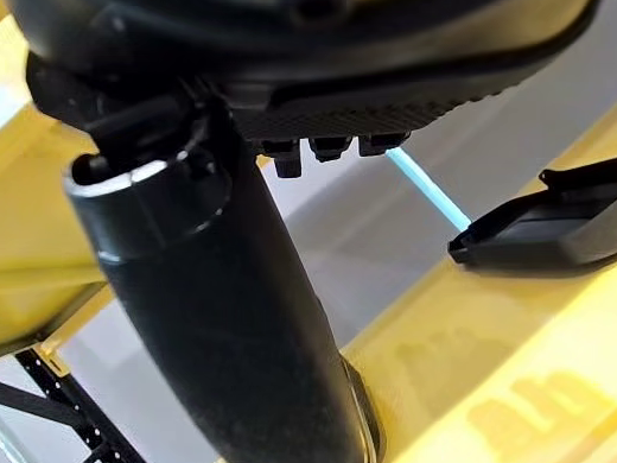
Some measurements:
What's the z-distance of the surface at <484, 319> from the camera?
14 inches
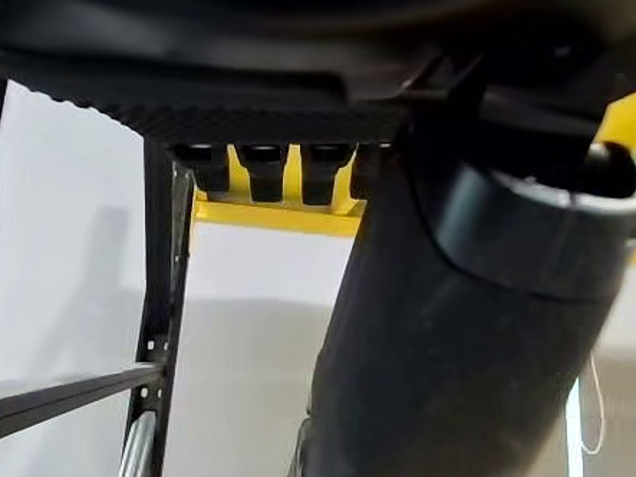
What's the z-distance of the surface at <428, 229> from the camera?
3 inches
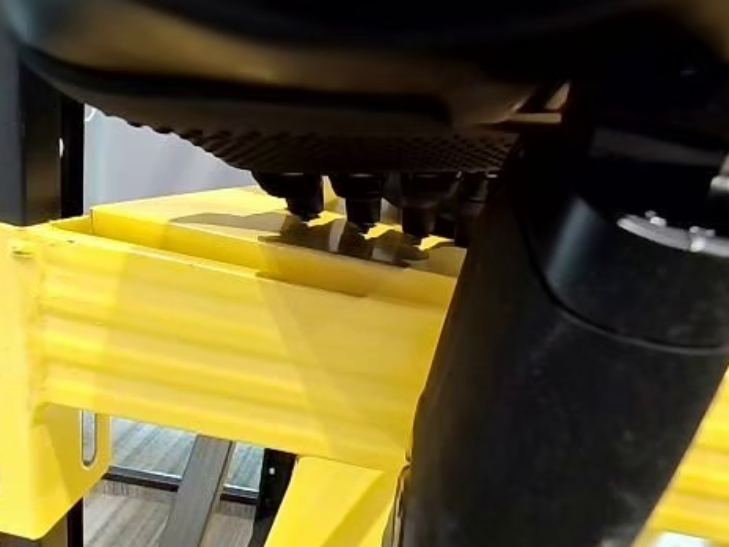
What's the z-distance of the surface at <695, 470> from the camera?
5 inches
